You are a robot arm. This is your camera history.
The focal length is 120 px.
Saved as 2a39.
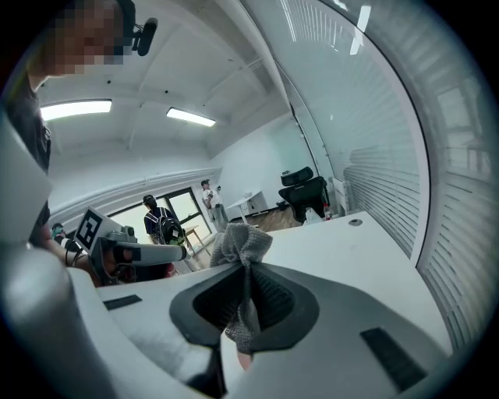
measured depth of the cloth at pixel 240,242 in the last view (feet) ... 0.4
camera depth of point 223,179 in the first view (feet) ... 12.8
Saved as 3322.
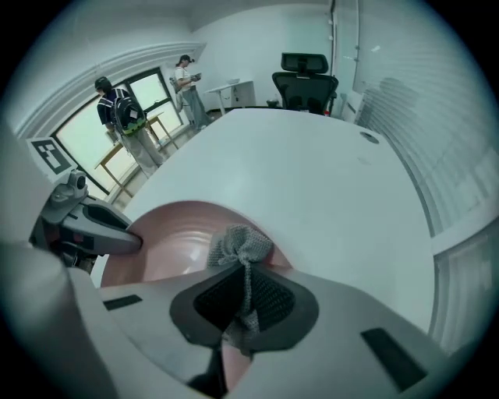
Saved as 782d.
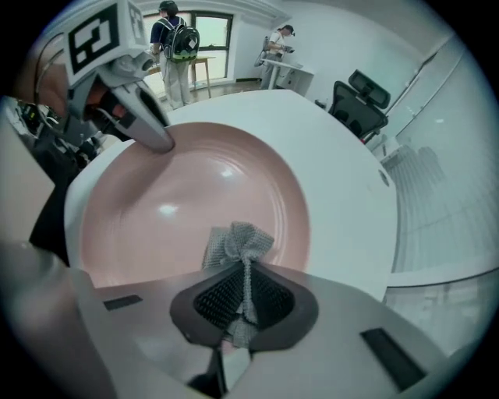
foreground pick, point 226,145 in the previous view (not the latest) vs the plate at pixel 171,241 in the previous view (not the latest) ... plate at pixel 171,241 in the previous view (not the latest)
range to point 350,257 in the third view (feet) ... 0.5
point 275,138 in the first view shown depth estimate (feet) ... 9.5
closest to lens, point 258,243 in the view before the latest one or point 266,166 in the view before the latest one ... point 258,243 in the view before the latest one
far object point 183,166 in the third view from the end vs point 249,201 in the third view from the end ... point 249,201 in the third view from the end
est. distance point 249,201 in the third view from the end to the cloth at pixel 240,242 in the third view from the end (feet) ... 12.2
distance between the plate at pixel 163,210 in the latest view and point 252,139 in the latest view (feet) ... 0.5
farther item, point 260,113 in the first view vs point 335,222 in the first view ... point 260,113 in the first view
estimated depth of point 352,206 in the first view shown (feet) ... 2.3
